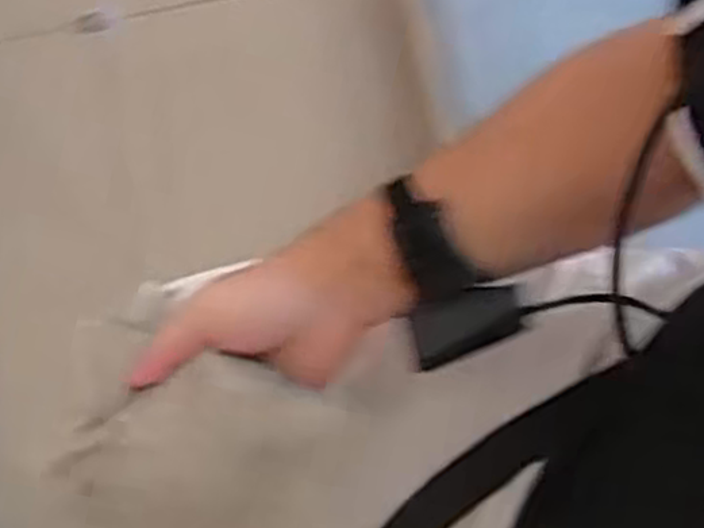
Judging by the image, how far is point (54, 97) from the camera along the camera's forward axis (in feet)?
5.094

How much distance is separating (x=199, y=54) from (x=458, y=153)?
108.6 centimetres

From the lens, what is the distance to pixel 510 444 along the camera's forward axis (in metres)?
0.589

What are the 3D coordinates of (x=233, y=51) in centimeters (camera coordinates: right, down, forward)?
(-19.0, -33.8, 154.2)

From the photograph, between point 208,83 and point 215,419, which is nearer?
point 215,419

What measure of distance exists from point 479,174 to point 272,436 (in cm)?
18.6

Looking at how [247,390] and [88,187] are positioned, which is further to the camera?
[88,187]

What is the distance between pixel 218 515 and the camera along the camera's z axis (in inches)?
20.59

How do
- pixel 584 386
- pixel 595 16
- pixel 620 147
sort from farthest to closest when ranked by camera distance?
pixel 595 16, pixel 584 386, pixel 620 147

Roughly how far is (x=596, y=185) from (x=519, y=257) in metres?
0.058

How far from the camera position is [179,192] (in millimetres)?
1691

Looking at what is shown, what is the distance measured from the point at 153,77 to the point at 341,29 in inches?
12.48

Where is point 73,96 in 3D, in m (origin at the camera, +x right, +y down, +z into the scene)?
(-0.451, -0.271, 1.562)

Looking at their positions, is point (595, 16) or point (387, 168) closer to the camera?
point (595, 16)

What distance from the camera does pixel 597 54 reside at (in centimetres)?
52.0

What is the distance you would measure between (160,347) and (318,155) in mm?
1155

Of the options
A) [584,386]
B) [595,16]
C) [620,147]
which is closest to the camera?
[620,147]

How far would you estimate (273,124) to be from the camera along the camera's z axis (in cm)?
162.5

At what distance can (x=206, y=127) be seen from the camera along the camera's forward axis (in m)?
1.627

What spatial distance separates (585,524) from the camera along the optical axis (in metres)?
0.549

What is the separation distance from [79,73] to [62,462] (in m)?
1.127

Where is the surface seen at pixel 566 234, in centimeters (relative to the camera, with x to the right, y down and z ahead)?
(12.0, -1.7, 54.1)

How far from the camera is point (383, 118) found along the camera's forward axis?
160.7cm
